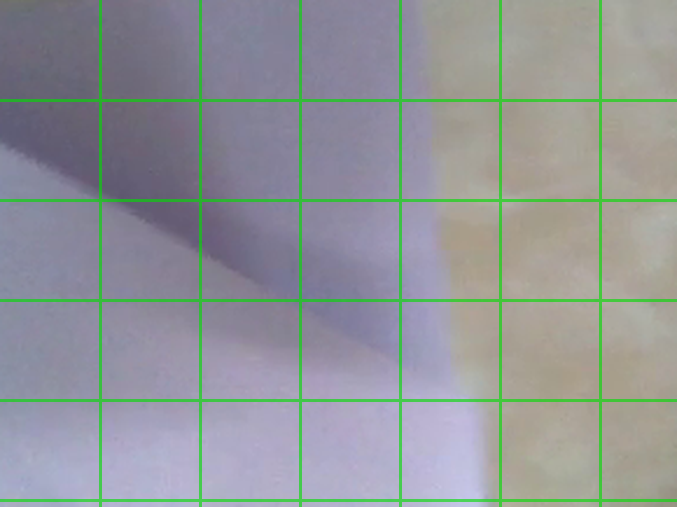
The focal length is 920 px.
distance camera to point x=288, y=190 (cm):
12
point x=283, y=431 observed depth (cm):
13
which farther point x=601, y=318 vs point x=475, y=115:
point x=601, y=318
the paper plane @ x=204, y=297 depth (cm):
12
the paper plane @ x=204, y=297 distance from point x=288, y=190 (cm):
2
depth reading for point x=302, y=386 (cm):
13
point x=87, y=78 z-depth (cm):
11
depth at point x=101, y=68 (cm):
11
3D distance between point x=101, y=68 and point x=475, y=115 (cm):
6
